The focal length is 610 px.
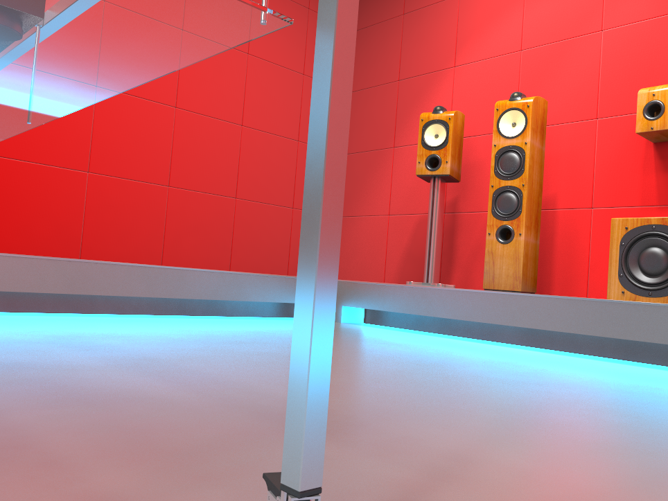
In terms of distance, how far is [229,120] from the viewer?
413cm

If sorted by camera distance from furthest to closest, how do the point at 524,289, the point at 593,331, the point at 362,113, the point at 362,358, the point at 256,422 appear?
1. the point at 362,113
2. the point at 524,289
3. the point at 593,331
4. the point at 362,358
5. the point at 256,422

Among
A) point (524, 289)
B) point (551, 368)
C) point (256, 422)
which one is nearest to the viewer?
point (256, 422)

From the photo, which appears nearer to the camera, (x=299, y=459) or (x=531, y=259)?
(x=299, y=459)

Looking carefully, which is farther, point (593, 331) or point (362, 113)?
point (362, 113)

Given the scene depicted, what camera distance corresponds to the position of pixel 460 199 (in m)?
4.03

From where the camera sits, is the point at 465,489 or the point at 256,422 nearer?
the point at 465,489

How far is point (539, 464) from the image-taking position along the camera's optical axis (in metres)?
0.89

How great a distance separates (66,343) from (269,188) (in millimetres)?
2673

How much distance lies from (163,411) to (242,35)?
682mm

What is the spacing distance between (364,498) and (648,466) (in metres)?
0.50

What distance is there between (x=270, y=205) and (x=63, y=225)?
1437mm

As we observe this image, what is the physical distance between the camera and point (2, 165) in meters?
3.19

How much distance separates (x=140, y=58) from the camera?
69 cm

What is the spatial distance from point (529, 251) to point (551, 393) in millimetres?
1686

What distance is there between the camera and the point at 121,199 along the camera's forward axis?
3628 millimetres

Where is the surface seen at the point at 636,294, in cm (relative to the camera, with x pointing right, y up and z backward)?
(128, -19, -259)

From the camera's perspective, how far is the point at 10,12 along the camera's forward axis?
0.59 m

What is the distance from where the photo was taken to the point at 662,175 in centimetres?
313

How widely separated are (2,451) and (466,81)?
382 centimetres

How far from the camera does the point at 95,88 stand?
2.70ft

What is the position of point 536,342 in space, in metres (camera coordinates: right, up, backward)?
(0.96, -0.44, -2.92)

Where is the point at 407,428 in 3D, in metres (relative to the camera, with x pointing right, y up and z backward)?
(0.13, -0.31, -1.05)
